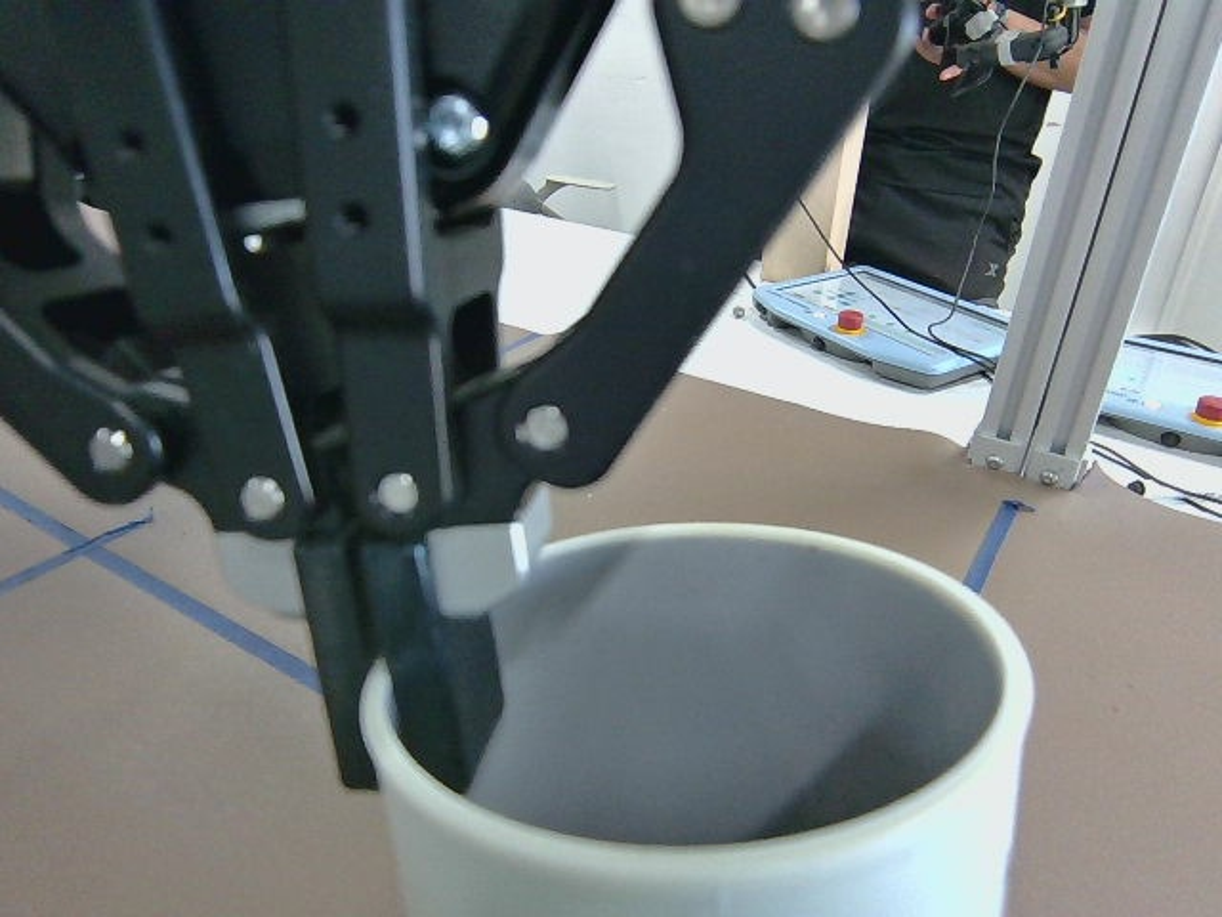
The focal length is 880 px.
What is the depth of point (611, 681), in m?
0.157
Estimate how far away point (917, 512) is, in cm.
53.4
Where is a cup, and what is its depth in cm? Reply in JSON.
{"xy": [760, 721], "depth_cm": 15.5}
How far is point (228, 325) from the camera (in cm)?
10.0
